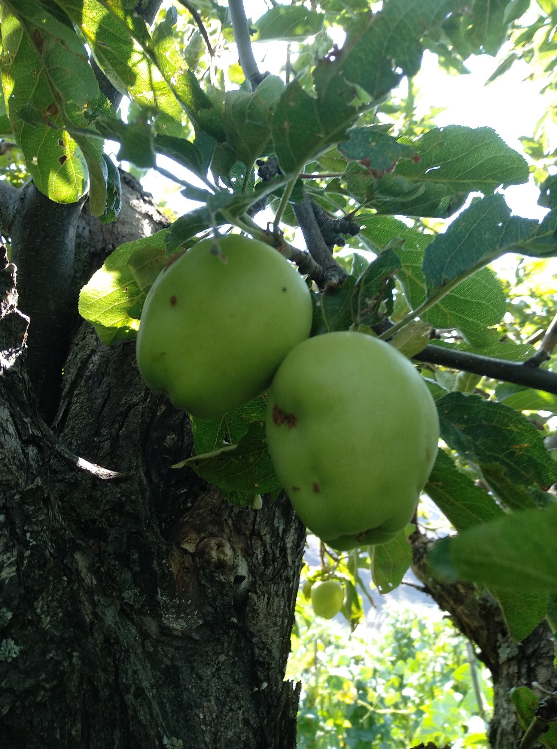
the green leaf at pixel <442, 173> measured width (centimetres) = 3.8
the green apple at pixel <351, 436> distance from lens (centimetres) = 27.9
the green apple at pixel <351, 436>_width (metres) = 0.056
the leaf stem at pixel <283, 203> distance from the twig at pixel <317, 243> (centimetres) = 5.1
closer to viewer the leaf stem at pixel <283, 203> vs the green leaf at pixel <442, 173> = leaf stem
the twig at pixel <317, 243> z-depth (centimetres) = 37.6
